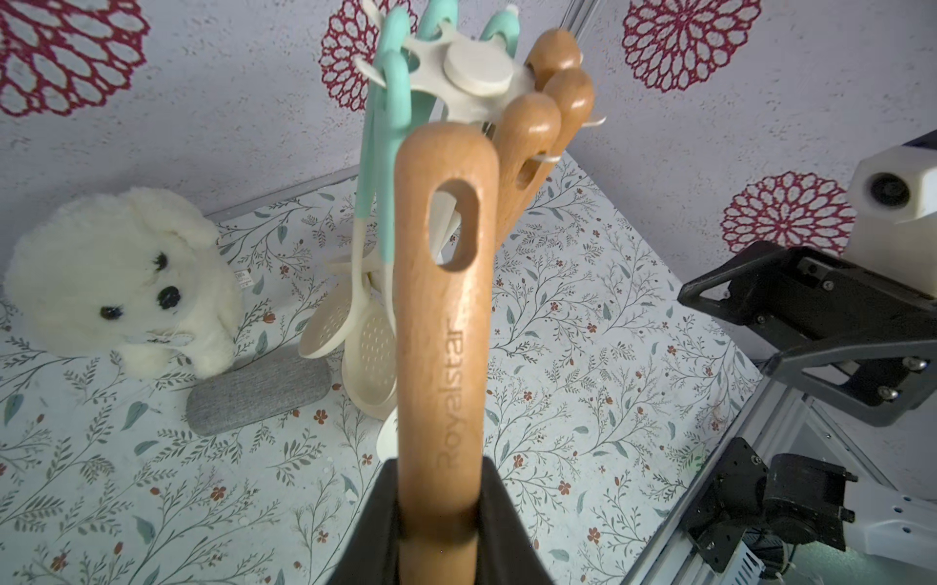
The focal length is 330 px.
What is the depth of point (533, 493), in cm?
43.8
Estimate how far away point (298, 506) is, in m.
0.378
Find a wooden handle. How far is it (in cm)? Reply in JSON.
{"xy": [447, 159], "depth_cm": 6.2}
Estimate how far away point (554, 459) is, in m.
0.462
